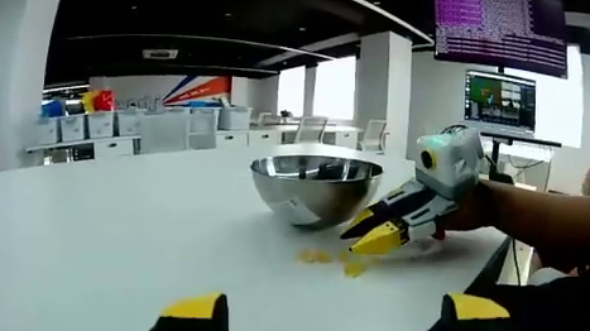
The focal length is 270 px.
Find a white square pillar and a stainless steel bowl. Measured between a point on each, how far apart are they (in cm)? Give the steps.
White square pillar: pixel (384, 63), depth ≈ 450.0 cm
Stainless steel bowl: pixel (317, 191), depth ≈ 31.4 cm
Difference in the image plane ≈ 215.2 cm
Depth difference = 450.0 - 31.4 = 418.6 cm
Straight-line distance = √(difference in the image plane² + depth difference²) = √(215.2² + 418.6²) = 470.7 cm
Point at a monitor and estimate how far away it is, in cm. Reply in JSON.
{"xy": [485, 27], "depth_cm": 86.8}
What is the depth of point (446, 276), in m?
0.27
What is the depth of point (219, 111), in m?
2.48
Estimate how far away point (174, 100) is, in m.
6.17
